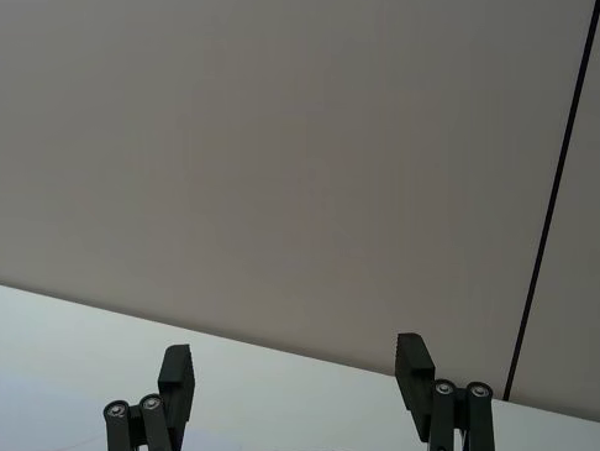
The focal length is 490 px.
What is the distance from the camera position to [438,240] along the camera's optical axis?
0.44 metres

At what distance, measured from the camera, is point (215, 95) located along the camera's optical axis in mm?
458

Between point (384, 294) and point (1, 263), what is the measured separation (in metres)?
0.47

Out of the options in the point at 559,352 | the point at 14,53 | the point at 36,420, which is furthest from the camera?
the point at 14,53

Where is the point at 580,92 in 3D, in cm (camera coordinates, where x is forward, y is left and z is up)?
(38.5, -22.0, 10.5)

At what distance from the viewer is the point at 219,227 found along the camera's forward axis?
493 millimetres

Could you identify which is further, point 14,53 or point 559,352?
point 14,53

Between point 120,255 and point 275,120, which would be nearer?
point 275,120

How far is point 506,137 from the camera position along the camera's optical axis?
1.335 ft

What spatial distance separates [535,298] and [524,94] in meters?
0.18

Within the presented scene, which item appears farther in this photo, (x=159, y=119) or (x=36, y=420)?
(x=159, y=119)

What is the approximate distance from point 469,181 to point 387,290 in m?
0.13

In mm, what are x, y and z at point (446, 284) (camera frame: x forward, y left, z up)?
(452, -135, -55)

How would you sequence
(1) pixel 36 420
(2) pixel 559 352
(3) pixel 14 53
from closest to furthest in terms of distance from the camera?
(1) pixel 36 420, (2) pixel 559 352, (3) pixel 14 53

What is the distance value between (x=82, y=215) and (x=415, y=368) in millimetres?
475

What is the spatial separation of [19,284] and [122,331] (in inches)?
7.21

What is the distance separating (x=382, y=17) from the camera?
0.41m

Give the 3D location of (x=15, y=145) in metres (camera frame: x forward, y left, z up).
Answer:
(0.531, 0.319, 0.090)

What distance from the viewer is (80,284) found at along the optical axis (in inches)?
22.07

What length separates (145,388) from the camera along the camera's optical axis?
1.399 ft

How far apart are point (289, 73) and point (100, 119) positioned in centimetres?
20.7

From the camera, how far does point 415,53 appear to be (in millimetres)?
406

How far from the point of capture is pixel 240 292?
19.99 inches
